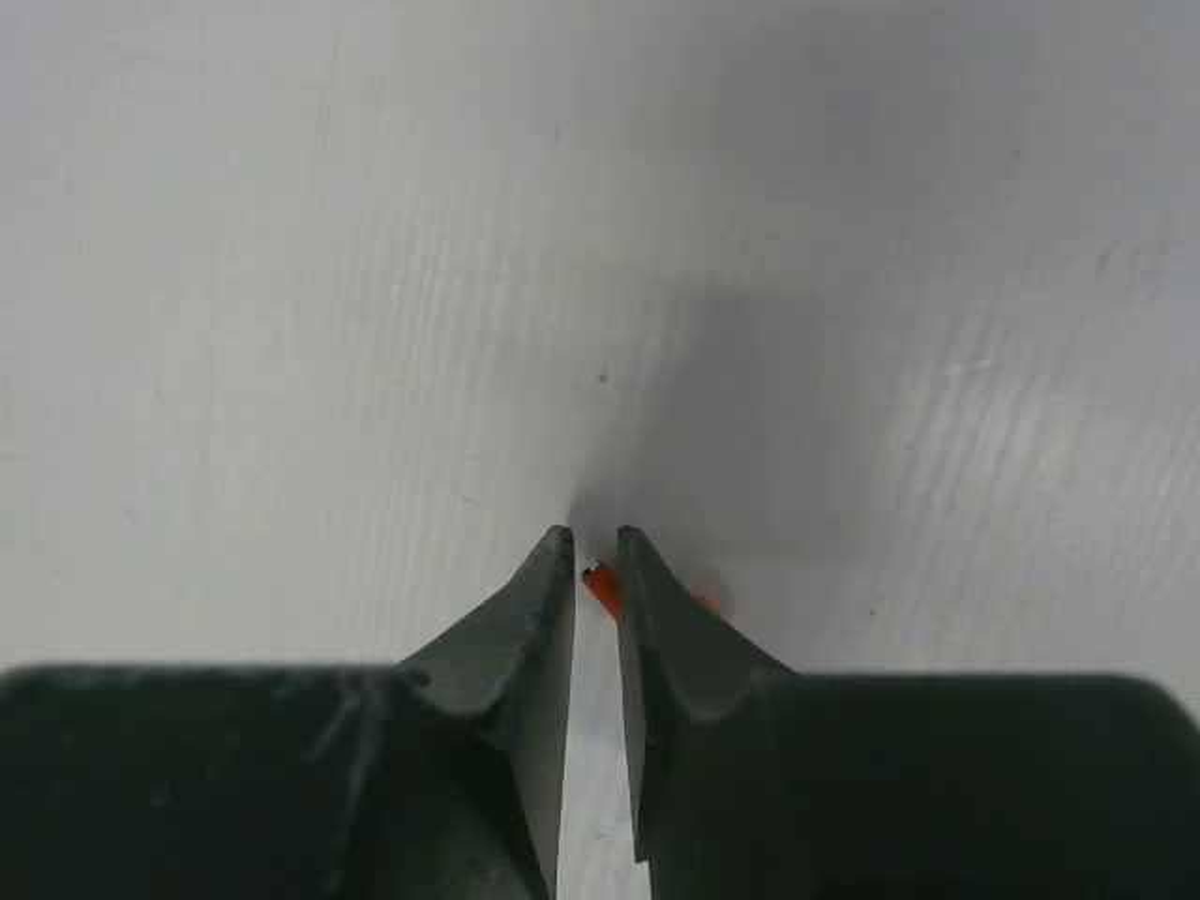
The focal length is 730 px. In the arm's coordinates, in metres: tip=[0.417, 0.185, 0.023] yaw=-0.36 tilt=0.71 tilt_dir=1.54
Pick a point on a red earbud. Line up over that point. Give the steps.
Red earbud: pixel (600, 589)
Going straight down, the gripper lands at: (601, 534)
Gap right in the image ≈ 0.000 m
Gap up in the image ≈ -0.012 m
Image right, in the arm's axes = (cos(yaw), sin(yaw)) = (cos(-0.36), sin(-0.36)) = (0.936, -0.352)
Image up, in the arm's axes = (-sin(yaw), cos(yaw)) = (0.352, 0.936)
Move = gap right · image right + gap up · image up = 0.000 · (0.936, -0.352) + (-0.012) · (0.352, 0.936) = (-0.004, -0.011) m
Goal = tip + move = (0.417, 0.185) + (-0.004, -0.011) = (0.413, 0.174) m
Distance to move = √((-0.004)² + (-0.011)²) = 0.012 m
Lined up before moving (within 0.02 m)? 0.012 < 0.02, so yes
